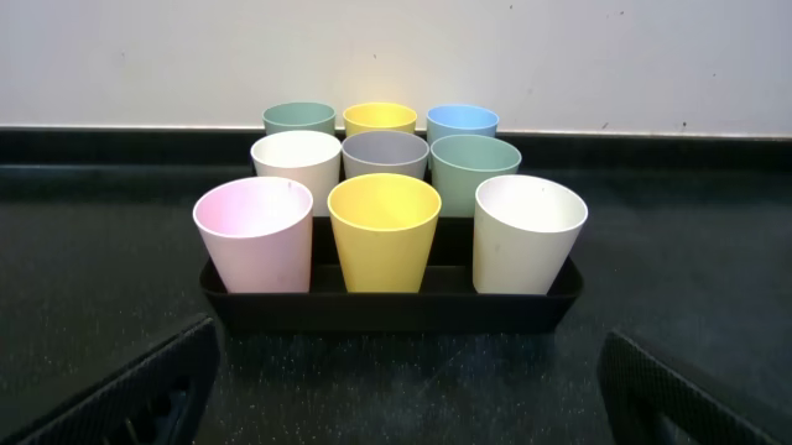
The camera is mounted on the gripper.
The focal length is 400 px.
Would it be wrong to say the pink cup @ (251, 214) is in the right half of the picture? Yes
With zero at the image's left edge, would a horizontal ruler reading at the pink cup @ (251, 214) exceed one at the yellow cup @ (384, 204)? No
